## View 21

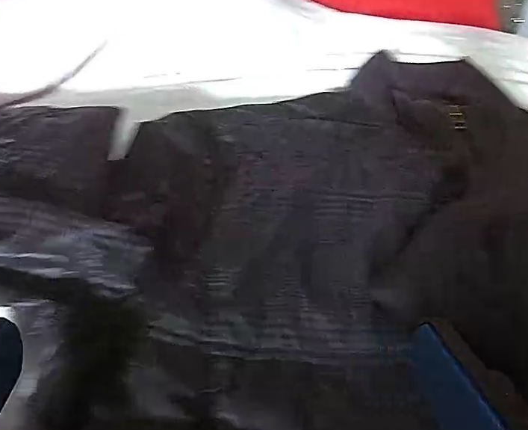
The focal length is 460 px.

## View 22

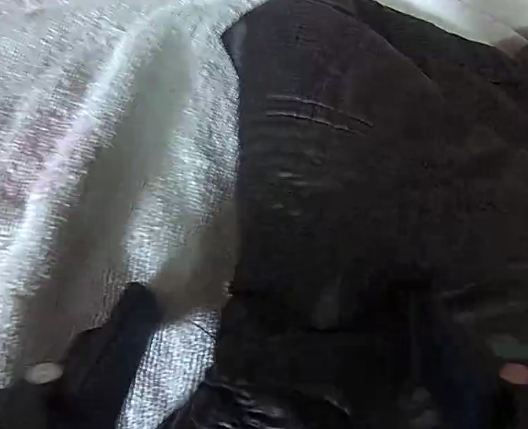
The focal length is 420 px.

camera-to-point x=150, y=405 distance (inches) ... 4.6
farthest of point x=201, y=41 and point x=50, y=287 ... point x=201, y=41
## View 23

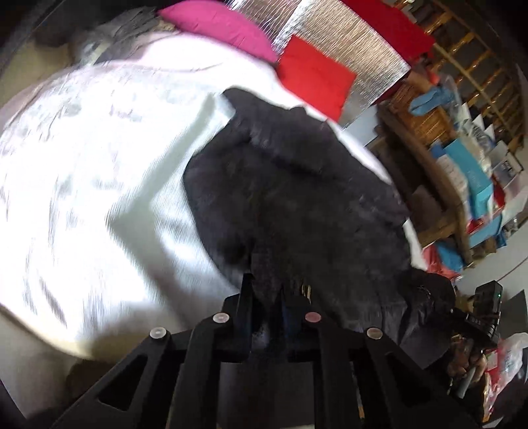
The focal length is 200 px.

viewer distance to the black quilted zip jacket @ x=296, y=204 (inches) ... 10.5
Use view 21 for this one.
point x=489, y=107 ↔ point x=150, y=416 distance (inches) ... 15.6
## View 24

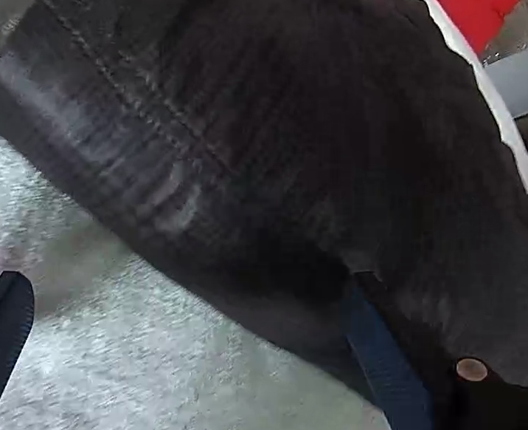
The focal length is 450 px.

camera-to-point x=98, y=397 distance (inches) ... 5.1
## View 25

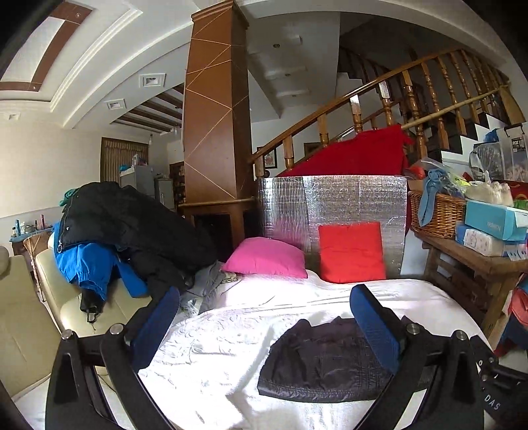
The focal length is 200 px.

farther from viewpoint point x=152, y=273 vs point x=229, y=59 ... point x=229, y=59
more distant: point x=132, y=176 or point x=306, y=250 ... point x=132, y=176
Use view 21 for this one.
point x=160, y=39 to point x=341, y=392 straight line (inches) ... 16.8
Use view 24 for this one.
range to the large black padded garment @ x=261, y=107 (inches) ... 5.0
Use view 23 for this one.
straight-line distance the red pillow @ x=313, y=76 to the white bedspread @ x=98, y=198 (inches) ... 39.0
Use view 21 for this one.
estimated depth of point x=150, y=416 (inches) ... 7.4
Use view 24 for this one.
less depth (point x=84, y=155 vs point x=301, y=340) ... point x=84, y=155
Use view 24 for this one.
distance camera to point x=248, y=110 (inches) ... 4.9
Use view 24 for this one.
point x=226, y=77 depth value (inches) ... 4.8
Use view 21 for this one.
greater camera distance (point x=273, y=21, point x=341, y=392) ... point x=273, y=21
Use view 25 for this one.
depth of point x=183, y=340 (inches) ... 25.2
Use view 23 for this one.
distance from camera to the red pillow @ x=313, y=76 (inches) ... 29.3
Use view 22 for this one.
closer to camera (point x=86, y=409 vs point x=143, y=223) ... point x=86, y=409
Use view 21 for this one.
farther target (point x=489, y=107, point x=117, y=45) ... point x=117, y=45
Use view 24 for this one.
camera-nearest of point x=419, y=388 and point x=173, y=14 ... point x=419, y=388
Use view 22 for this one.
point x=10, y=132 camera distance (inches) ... 5.3
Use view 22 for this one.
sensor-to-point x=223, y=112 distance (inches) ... 6.7
